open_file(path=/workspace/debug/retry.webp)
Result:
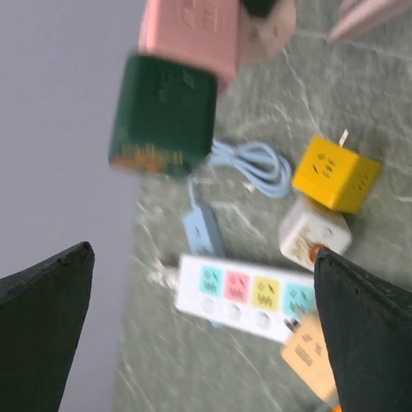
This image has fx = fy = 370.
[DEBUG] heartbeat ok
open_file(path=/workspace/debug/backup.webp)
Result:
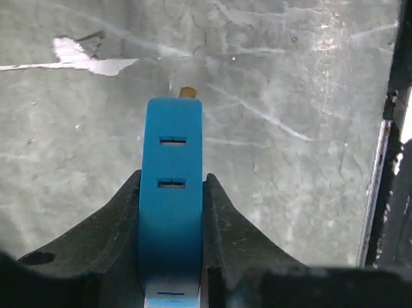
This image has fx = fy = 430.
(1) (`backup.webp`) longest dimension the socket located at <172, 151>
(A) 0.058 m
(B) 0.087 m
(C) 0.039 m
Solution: A
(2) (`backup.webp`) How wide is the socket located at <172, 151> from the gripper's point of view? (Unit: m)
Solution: 0.016 m
